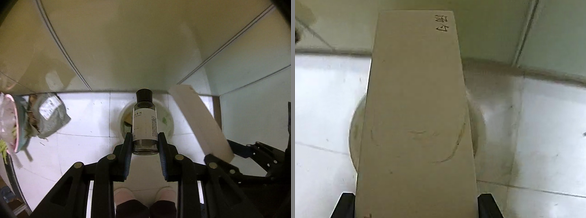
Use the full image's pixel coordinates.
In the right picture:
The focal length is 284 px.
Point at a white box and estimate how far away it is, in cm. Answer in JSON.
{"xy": [417, 150], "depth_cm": 12.8}
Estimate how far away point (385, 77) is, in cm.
14.9
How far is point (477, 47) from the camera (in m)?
0.382
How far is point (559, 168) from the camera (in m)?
0.470
